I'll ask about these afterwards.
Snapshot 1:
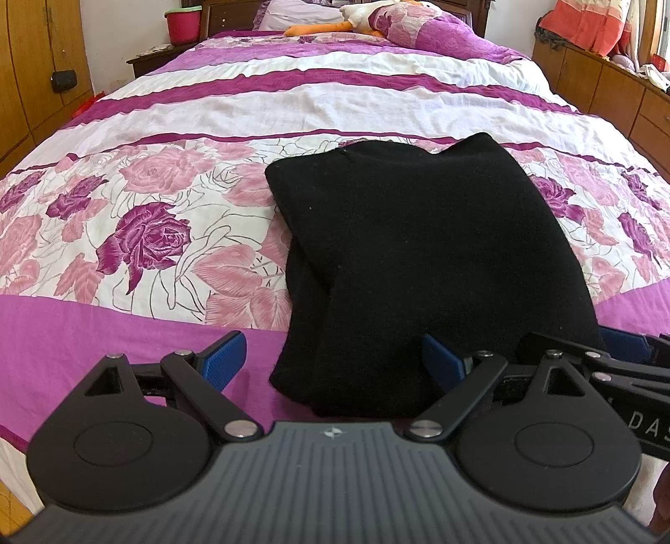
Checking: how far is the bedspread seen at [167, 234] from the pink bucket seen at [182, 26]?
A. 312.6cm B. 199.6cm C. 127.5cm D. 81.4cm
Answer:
B
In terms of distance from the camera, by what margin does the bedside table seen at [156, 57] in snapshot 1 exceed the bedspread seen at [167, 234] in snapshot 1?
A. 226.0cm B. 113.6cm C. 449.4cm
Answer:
B
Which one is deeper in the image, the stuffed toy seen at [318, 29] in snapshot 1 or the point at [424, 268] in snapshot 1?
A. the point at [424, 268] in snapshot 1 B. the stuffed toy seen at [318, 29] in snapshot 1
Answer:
B
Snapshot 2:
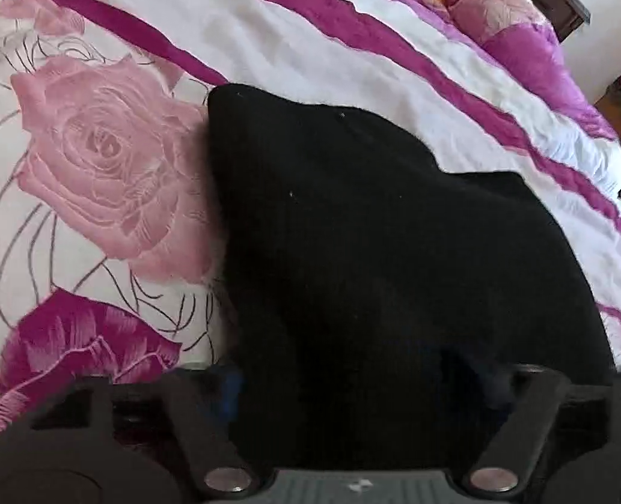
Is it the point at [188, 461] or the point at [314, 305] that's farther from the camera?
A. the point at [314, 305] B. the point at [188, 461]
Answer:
A
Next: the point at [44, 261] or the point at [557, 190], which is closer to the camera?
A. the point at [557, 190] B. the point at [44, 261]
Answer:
B
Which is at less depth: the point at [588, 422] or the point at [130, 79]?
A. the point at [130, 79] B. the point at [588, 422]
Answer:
B
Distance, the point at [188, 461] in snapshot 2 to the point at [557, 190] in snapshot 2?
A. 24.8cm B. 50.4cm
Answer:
B
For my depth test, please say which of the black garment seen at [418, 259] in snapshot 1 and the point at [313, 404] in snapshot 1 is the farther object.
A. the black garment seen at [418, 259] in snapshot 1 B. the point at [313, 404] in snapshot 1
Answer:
A
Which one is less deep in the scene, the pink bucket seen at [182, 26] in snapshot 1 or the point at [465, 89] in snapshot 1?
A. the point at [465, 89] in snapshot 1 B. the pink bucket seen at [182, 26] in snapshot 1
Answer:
A
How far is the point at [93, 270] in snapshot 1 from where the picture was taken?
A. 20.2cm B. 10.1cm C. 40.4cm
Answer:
A
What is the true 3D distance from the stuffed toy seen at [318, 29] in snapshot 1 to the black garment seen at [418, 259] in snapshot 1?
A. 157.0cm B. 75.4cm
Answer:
A
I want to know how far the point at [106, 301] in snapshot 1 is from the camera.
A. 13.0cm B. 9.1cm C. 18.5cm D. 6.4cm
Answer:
C
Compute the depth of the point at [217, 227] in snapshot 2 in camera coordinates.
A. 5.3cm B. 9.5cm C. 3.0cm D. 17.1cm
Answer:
D
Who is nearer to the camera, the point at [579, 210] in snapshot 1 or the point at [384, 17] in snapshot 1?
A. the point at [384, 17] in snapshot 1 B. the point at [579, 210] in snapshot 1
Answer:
B
